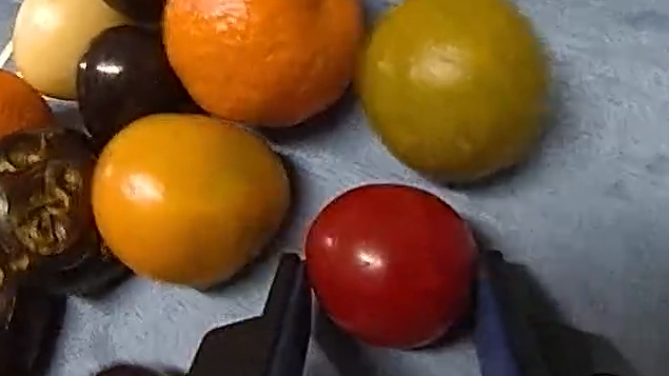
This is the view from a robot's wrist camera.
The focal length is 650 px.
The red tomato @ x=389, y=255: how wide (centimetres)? 3.0 centimetres
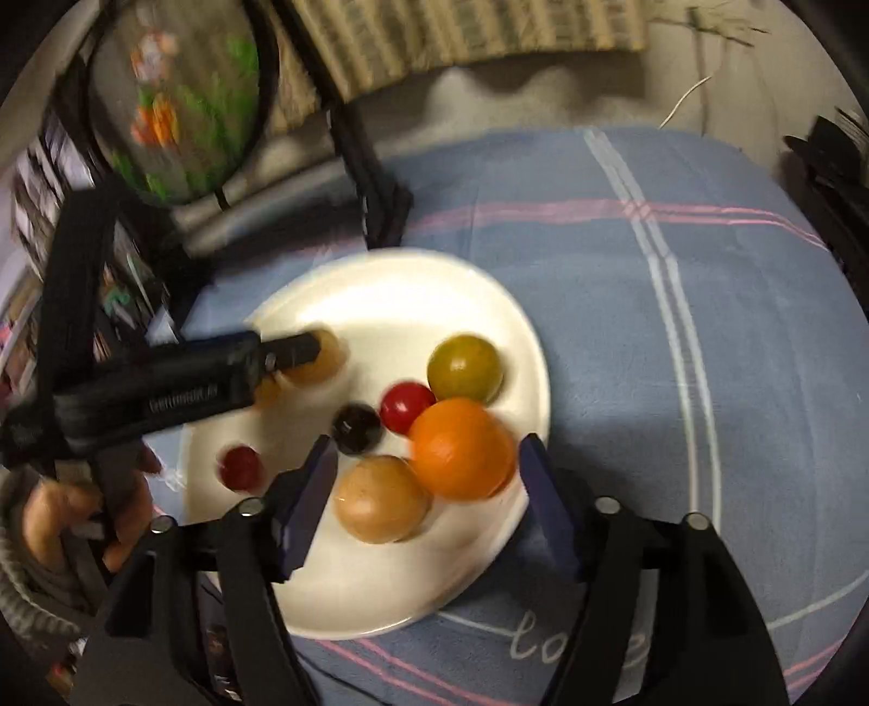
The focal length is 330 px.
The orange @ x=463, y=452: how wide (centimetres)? 4.2 centimetres
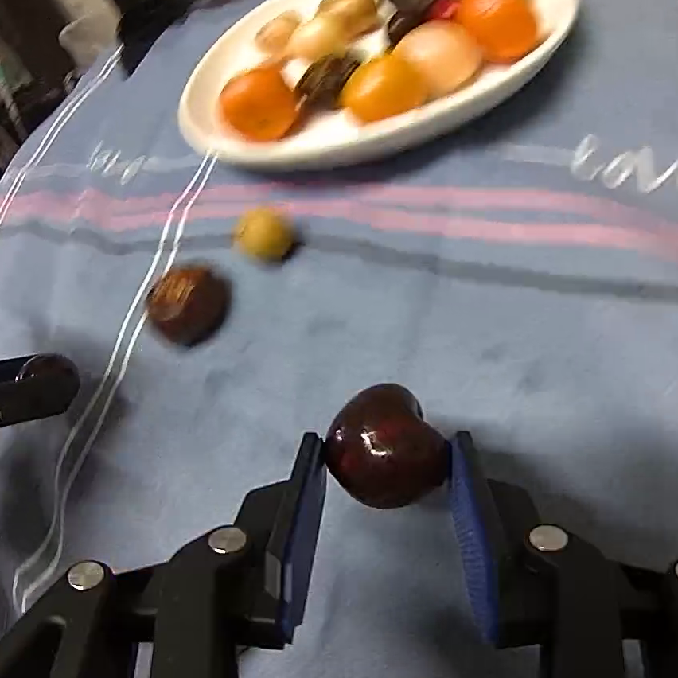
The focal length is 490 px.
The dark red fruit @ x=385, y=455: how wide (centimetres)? 2.7 centimetres
